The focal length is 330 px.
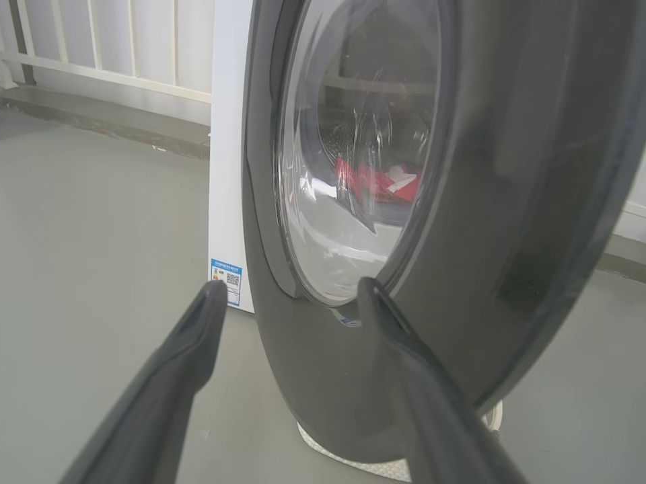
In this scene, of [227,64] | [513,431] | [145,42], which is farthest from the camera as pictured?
[145,42]

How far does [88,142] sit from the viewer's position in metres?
1.229

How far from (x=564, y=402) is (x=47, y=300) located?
43.92 inches

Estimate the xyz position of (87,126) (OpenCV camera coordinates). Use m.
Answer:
(-0.968, -0.478, 1.235)

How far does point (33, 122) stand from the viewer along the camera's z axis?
126.0 centimetres

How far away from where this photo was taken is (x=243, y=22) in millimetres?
403

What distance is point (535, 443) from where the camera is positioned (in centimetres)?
63.1

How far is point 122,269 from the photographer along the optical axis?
0.751 meters

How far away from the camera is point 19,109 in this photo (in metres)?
1.242

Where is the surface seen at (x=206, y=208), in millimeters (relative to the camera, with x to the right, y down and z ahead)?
(-376, -106, 1027)

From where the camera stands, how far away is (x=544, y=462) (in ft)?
1.977

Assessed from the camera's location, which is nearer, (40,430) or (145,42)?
(40,430)

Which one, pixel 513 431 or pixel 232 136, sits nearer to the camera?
pixel 232 136

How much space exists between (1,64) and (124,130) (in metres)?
0.593

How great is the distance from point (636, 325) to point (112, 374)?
1.386 meters

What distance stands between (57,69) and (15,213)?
0.766 m

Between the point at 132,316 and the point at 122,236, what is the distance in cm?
29.5

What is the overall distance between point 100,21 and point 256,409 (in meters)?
1.379

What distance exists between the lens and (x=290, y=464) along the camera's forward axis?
0.507m

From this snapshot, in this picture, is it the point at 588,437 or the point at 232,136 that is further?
the point at 588,437

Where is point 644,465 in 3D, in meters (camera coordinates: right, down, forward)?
(0.606, 0.422, 0.639)

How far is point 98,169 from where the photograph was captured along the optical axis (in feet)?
3.572

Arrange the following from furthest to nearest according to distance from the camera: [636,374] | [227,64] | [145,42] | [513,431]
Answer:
[145,42], [636,374], [513,431], [227,64]
